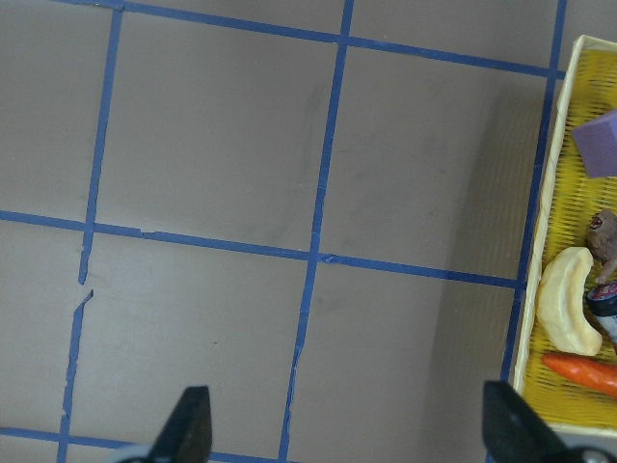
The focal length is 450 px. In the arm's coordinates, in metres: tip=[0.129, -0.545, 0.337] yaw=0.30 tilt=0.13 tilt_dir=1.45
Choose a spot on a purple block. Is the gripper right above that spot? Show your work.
Purple block: at (596, 135)
Spot straight below the gripper: (309, 290)
Gap right in the picture ≈ 0.293 m
Gap up in the picture ≈ 0.154 m
Picture right, in the arm's axes = (cos(yaw), sin(yaw)) = (cos(0.30), sin(0.30)) = (0.955, 0.296)
Picture up, in the arm's axes = (-sin(yaw), cos(yaw)) = (-0.296, 0.955)
Move = gap right · picture right + gap up · picture up = 0.293 · (0.955, 0.296) + 0.154 · (-0.296, 0.955) = (0.234, 0.234) m
New position = tip + move = (0.129, -0.545) + (0.234, 0.234) = (0.363, -0.311) m
Distance to move = √(0.234² + 0.234²) = 0.331 m
Lined up (within 0.02 m)? 0.331 ≥ 0.02, so no
